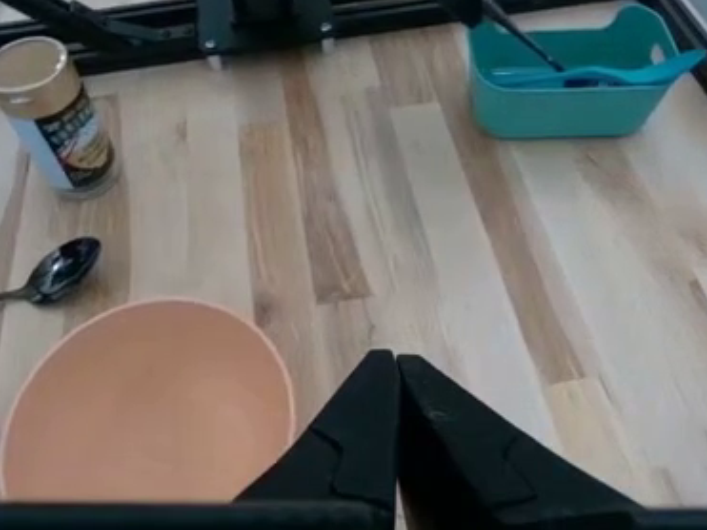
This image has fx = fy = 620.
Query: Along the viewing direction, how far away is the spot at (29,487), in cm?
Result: Roughly 30.5 centimeters from the viewpoint.
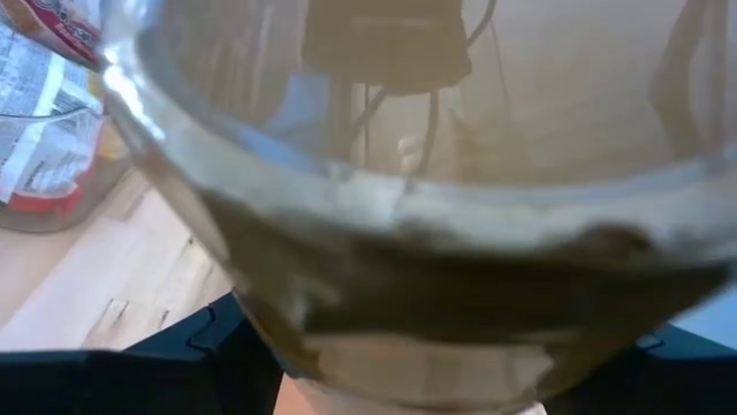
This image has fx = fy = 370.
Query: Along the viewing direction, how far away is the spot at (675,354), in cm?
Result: Roughly 5.5 centimeters from the viewpoint.
